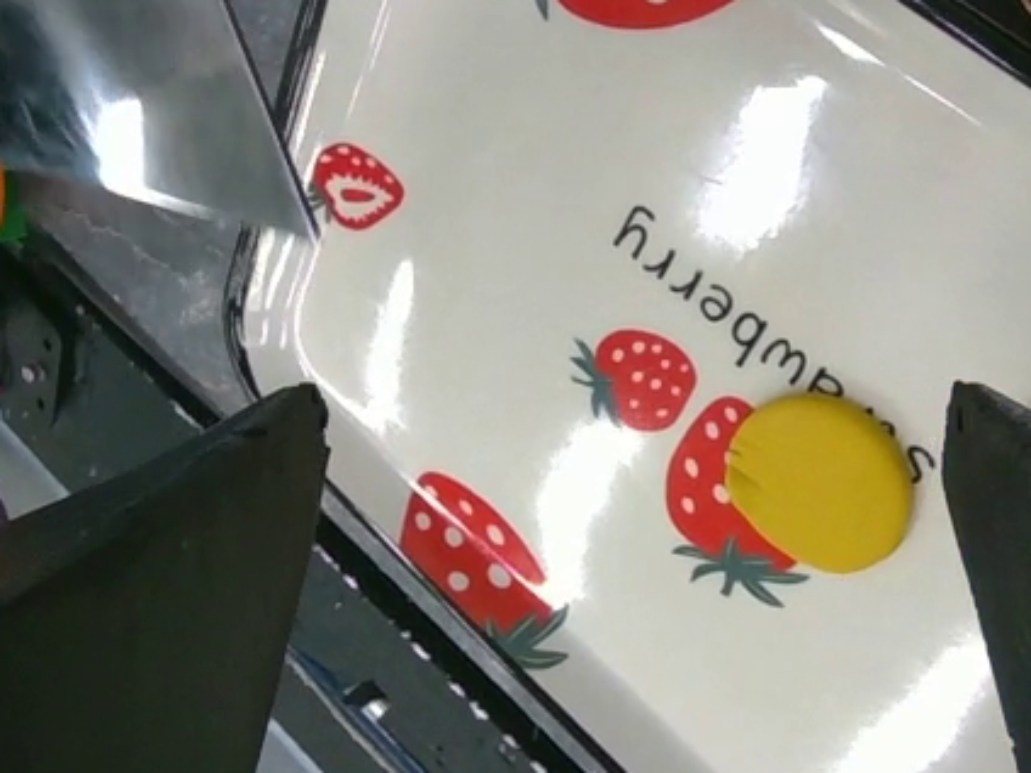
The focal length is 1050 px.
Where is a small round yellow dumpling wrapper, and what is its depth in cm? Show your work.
Position in the image: (815, 463)
Endpoints: (744, 421), (901, 539)
Size in the image = √((901 - 744)² + (539 - 421)²) = 196 px
Real size ≈ 5.2 cm
Distance from the camera = focal length · real size / size in the image = 1050 · 5.2 / 196 = 27.9 cm
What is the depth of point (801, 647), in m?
0.308
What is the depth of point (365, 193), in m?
0.354
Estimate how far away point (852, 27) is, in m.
0.247
